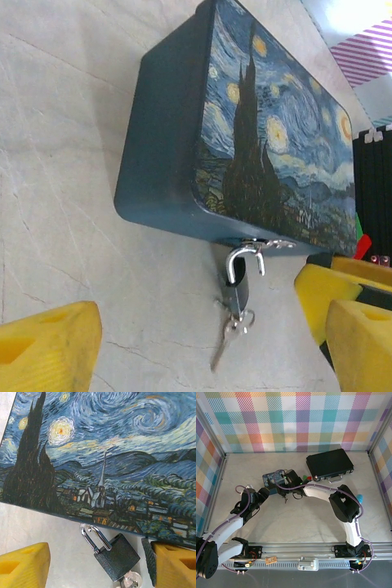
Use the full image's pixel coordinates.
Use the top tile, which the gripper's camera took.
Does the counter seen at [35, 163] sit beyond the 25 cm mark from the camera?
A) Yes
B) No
B
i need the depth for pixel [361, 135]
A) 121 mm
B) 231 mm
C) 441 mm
C
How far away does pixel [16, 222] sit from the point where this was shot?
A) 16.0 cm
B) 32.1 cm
A
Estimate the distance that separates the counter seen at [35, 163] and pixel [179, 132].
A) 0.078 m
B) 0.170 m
A
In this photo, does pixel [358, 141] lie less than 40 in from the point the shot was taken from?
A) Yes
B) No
A
